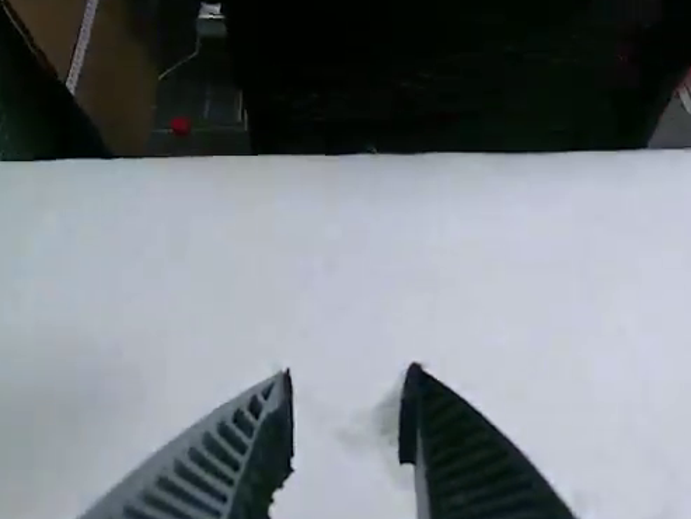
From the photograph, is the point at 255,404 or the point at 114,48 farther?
the point at 114,48

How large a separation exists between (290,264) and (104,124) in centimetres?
84.7

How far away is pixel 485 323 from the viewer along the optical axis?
316mm

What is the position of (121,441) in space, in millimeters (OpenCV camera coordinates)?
(-101, 82, 283)

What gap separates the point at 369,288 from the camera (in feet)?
1.064

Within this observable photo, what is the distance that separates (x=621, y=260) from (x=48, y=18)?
87.1 centimetres

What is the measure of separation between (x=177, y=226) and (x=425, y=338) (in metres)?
0.145

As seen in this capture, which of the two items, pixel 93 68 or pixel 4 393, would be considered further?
pixel 93 68

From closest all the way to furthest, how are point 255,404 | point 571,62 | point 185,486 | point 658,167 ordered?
point 185,486, point 255,404, point 658,167, point 571,62

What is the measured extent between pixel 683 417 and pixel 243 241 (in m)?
0.228

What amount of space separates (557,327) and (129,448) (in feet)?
0.692

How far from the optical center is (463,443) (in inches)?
4.21

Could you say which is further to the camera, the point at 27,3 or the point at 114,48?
the point at 114,48

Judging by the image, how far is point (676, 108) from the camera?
1.277 metres

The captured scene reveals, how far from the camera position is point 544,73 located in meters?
0.569

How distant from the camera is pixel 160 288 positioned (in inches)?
12.63

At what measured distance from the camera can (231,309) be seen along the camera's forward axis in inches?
12.45

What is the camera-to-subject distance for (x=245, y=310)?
0.316 m

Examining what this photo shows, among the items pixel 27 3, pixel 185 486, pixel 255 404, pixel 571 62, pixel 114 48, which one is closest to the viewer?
pixel 185 486

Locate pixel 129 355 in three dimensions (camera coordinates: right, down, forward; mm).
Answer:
(-104, 46, 303)

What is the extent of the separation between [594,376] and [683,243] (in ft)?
0.312

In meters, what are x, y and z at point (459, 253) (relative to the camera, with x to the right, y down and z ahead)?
(0.060, -0.003, 0.336)

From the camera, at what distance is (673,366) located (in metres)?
0.308
